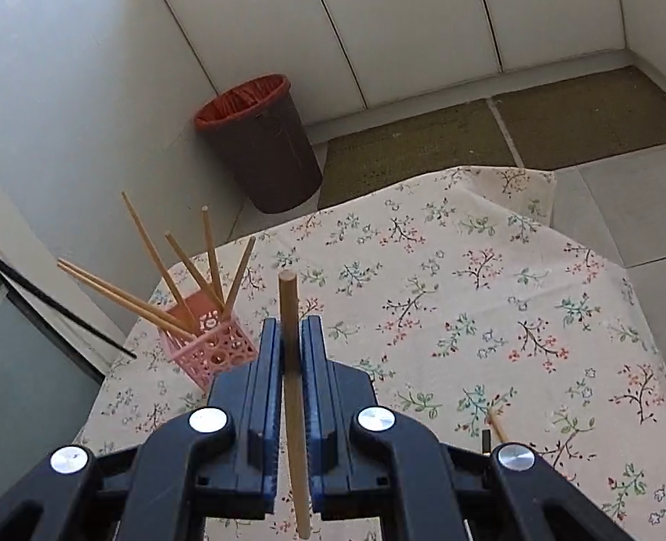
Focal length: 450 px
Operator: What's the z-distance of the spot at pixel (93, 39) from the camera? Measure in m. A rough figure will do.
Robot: 0.75 m
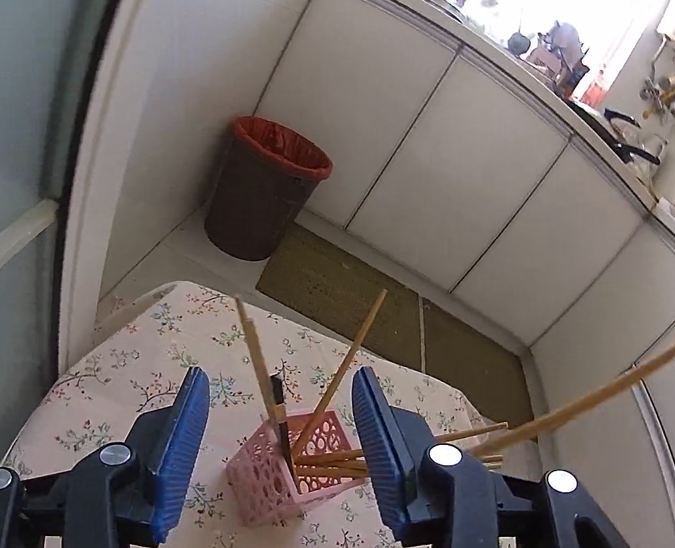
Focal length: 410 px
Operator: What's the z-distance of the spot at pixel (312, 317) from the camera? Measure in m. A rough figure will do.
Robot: 1.00 m
